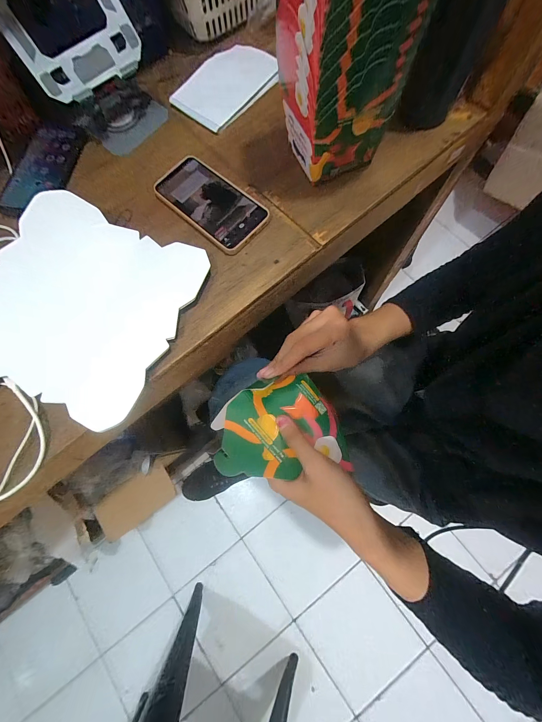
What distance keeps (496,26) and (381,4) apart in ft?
0.651

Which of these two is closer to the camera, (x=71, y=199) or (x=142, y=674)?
(x=71, y=199)

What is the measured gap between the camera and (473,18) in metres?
0.277

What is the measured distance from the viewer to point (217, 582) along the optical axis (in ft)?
3.027

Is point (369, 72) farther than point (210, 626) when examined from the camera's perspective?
No

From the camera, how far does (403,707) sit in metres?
0.804

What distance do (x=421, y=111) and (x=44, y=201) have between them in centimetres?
49.3

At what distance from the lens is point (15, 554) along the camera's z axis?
2.502 ft

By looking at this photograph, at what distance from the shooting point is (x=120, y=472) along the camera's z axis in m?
0.684

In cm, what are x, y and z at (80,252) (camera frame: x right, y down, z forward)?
(-24.8, -14.1, 34.9)

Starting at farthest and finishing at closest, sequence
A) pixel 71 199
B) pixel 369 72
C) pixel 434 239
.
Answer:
1. pixel 434 239
2. pixel 71 199
3. pixel 369 72

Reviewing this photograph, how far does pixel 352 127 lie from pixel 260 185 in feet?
0.441

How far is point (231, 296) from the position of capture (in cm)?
33.7

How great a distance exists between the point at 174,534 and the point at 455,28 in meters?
1.314

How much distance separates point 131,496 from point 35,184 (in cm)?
68.9

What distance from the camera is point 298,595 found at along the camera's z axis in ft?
2.974

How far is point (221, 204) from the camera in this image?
1.179 ft

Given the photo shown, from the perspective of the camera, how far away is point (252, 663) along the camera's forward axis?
85.7cm

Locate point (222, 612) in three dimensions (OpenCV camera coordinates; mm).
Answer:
(-161, 841, 898)

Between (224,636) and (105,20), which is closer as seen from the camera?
(105,20)

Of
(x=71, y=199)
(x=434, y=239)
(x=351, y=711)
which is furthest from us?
(x=434, y=239)

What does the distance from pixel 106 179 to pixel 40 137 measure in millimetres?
101

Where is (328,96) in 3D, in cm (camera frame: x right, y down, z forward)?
(5.4, -25.1, 25.5)
